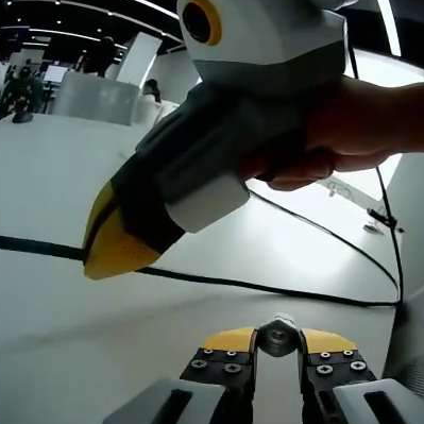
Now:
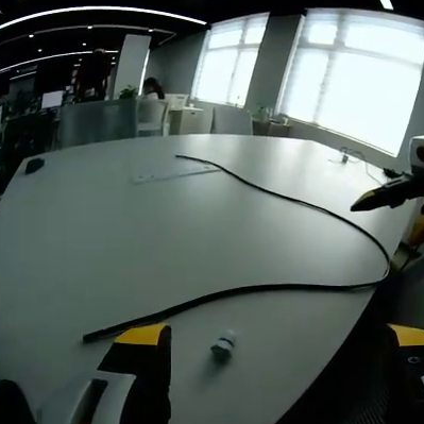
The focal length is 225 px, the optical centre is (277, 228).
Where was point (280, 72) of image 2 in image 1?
hidden
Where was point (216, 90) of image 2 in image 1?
hidden
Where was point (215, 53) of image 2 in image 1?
hidden
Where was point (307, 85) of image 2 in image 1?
hidden
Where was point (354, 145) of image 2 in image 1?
[343, 183]
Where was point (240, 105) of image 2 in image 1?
hidden
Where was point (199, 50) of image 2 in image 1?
hidden
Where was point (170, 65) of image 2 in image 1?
[172, 74]
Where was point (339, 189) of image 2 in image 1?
[334, 216]
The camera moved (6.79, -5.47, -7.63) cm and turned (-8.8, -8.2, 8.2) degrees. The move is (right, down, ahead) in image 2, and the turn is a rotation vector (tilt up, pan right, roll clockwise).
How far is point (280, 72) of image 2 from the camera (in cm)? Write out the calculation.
In image 1: hidden, so can't triangulate
Depth by eye ≈ 280.4 cm
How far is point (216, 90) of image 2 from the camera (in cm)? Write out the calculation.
In image 1: hidden, so can't triangulate
Depth by eye ≈ 384.3 cm
